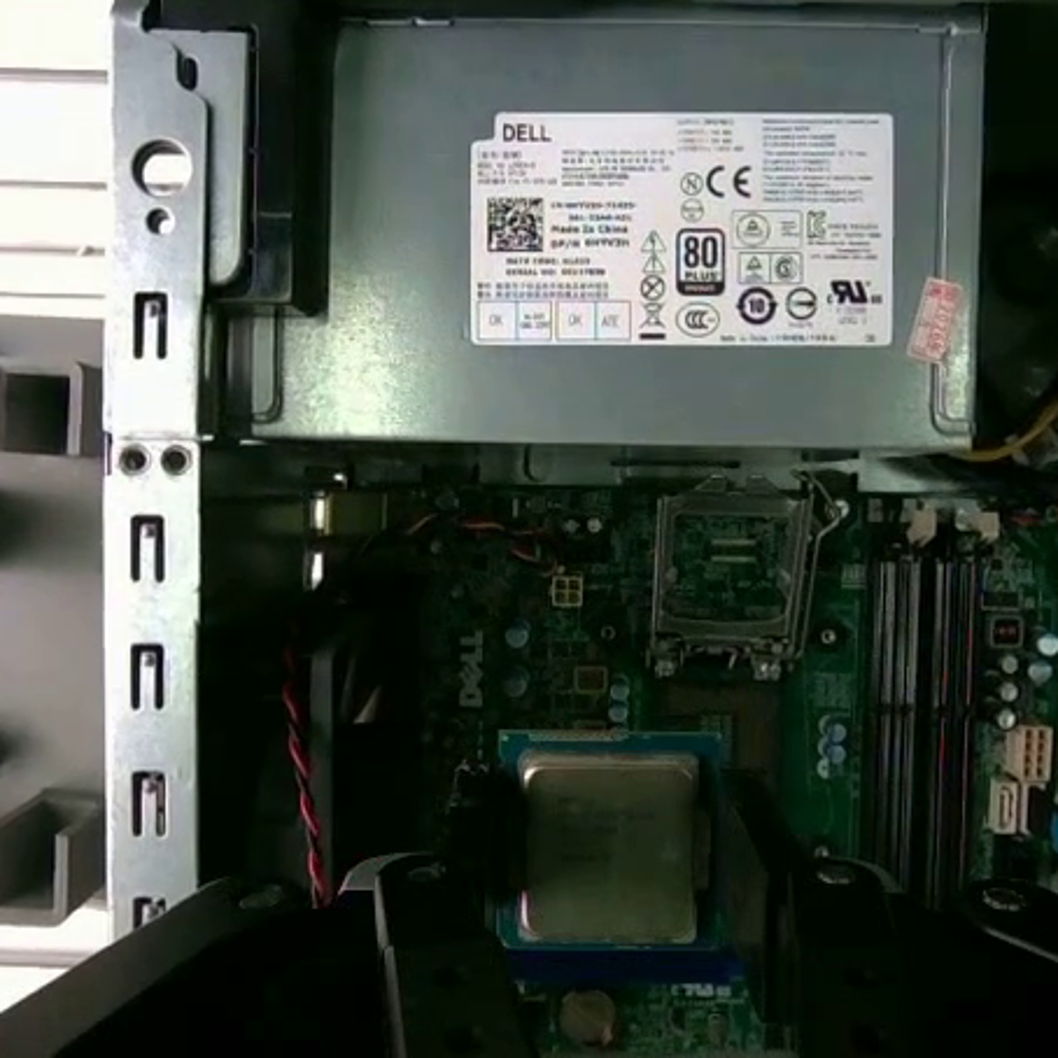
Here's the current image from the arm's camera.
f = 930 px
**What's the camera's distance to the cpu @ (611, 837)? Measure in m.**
Around 0.159 m

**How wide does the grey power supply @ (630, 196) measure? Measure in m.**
Around 0.080 m

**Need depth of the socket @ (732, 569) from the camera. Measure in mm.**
Around 314 mm

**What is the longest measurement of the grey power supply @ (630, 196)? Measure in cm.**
Around 11.9 cm

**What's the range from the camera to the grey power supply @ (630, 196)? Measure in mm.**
Around 170 mm

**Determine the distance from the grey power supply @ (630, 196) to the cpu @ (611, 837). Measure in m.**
Around 0.115 m

